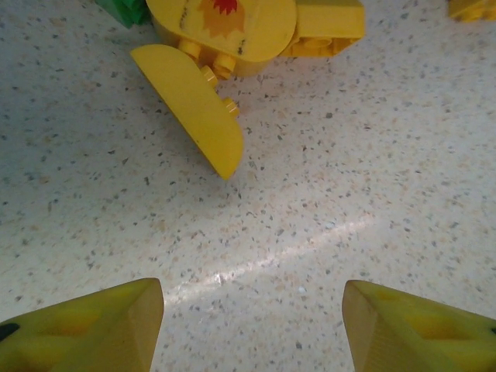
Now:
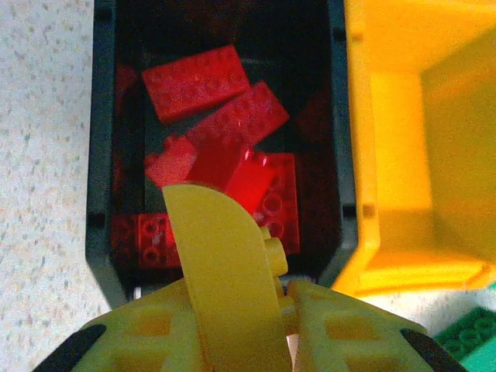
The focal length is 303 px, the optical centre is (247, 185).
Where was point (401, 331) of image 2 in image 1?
on the gripper
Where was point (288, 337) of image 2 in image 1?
moved
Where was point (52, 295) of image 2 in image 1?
out of view
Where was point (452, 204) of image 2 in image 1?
out of view
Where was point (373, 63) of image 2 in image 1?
out of view
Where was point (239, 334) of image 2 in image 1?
moved
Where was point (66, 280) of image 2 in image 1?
out of view
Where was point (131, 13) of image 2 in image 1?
out of view
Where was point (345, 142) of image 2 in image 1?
out of view
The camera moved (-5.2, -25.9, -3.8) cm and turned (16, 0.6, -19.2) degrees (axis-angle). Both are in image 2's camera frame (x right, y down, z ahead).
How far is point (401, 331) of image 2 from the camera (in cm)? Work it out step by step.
Same point in image 1: it moves with the camera, so can't triangulate
Depth by eye: about 6.1 cm
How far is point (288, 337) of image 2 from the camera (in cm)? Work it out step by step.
Same point in image 1: it moved, so can't triangulate
Depth by eye: about 7.9 cm
